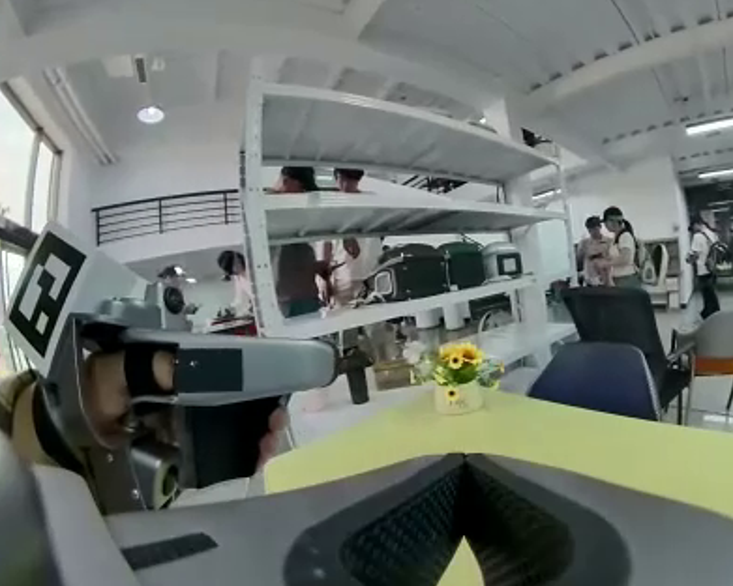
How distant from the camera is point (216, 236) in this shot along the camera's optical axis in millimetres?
6701

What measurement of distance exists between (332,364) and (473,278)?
54.94 inches

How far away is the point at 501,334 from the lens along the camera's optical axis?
75.74 inches

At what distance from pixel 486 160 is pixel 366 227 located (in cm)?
95.7

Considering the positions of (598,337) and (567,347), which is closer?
(567,347)

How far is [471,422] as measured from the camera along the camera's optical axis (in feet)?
1.94

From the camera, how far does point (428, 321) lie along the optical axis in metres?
4.93

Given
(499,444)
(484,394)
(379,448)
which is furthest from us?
(484,394)

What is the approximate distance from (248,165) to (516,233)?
6.936 feet

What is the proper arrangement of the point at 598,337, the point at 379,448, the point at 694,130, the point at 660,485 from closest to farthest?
the point at 660,485, the point at 379,448, the point at 598,337, the point at 694,130

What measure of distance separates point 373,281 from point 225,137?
7436 millimetres

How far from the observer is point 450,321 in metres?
4.21

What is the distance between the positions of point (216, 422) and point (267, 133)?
1.39 metres

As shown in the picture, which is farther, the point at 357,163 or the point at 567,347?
the point at 357,163

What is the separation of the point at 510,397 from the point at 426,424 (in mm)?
238

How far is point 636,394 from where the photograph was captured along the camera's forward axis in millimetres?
513

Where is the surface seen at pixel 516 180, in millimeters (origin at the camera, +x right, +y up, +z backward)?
(1235, 1017, -2142)

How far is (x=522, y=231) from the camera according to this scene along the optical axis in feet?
7.07

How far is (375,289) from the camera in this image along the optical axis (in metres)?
1.33

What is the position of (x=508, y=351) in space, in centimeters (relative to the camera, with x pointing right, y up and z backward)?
(82.0, -34.2, -148.4)

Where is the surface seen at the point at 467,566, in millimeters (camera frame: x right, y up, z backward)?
(96, -335, -241)

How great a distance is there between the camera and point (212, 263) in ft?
24.25
